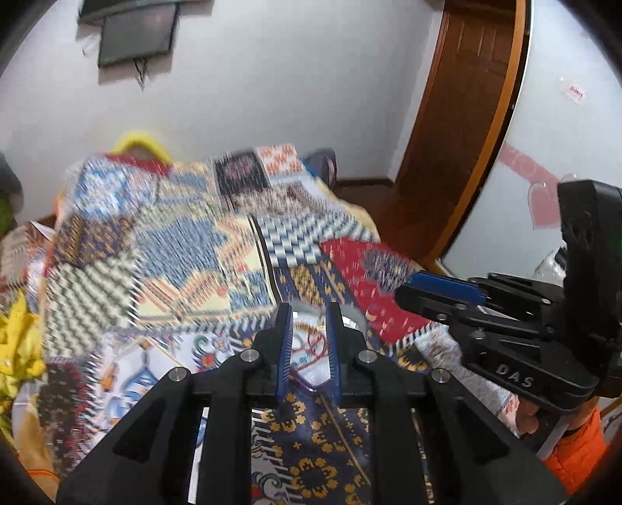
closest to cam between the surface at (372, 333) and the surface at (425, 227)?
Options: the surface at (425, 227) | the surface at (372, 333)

the surface at (372, 333)

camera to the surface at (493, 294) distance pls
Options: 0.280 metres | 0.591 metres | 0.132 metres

0.132 metres

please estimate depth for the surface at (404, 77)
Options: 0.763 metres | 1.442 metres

1.442 metres

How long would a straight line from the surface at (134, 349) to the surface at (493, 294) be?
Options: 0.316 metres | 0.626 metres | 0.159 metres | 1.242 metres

0.316 metres

